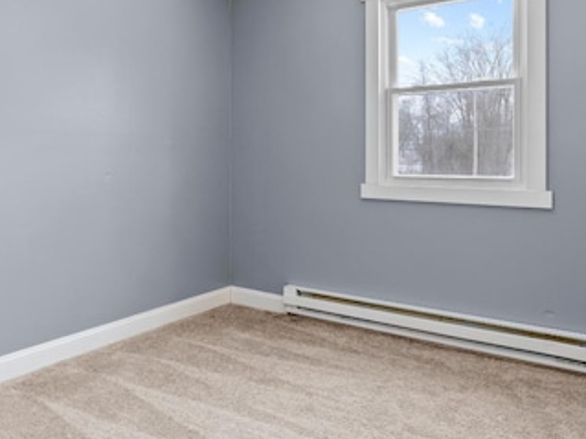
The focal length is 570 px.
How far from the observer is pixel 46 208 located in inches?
118

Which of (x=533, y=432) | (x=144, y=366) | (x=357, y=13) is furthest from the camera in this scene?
(x=357, y=13)

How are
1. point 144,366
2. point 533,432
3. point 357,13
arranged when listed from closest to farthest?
point 533,432
point 144,366
point 357,13

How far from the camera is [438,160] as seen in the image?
11.8 ft

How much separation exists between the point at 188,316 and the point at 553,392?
2229 mm

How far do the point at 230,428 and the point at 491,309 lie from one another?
1.73 m

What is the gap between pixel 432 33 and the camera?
352 cm

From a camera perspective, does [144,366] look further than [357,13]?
No

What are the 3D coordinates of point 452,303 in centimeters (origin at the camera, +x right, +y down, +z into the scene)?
(93, 48, 353)

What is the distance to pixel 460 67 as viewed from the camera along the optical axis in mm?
3449

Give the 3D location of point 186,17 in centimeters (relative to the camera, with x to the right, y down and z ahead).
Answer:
(-75, -142, 381)

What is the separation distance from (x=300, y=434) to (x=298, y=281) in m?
1.71

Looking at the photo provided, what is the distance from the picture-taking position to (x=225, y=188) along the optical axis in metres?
4.30

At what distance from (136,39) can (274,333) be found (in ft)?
6.79

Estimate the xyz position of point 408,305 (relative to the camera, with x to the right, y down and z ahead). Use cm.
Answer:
(70, 52, 367)

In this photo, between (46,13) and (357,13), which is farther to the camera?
(357,13)

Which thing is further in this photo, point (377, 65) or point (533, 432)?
point (377, 65)

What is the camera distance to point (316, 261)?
4.00 m

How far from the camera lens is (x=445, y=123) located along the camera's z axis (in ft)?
11.6

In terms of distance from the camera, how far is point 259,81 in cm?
411

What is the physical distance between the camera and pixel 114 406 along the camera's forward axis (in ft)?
8.51

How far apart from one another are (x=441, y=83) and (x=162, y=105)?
1793 mm

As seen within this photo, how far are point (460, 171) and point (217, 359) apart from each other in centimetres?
180
